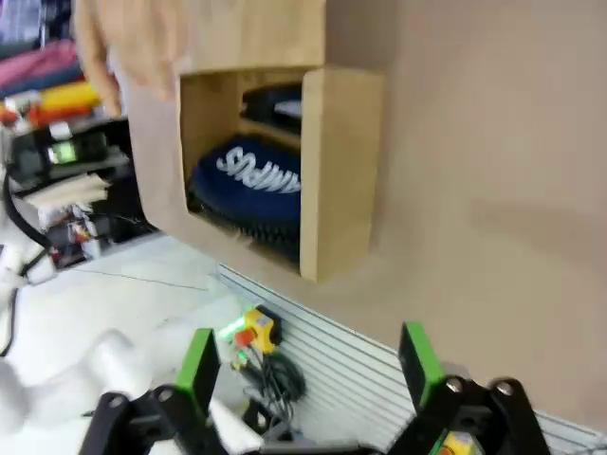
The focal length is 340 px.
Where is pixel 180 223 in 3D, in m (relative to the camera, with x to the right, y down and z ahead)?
(-0.260, -0.023, 0.691)

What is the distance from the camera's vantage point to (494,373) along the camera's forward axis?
0.28 metres

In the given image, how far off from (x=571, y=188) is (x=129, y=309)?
6.097 ft

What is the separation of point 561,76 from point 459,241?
164 millimetres

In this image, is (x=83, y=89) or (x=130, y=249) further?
(x=130, y=249)

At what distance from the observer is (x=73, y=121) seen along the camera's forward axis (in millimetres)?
1466

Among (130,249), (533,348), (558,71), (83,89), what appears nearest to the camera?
(558,71)

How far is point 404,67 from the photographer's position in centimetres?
26.5

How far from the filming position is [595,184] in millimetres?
181

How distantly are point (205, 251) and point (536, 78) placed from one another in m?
0.60

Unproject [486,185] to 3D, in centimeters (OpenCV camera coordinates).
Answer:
(14.6, -3.9, 24.8)

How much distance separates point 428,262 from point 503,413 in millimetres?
239

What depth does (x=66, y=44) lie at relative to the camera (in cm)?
131.5

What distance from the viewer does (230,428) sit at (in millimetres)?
1063

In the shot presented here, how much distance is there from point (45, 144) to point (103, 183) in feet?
4.59

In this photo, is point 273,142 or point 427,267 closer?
point 427,267

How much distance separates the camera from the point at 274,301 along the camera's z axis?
77.6cm

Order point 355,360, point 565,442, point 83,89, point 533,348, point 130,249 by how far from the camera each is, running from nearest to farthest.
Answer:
1. point 533,348
2. point 565,442
3. point 355,360
4. point 83,89
5. point 130,249

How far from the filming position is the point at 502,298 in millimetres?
262

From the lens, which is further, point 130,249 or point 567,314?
point 130,249

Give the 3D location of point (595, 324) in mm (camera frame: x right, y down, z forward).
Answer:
(237, 74, 201)

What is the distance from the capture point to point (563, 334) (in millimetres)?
224

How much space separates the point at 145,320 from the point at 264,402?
1.01m
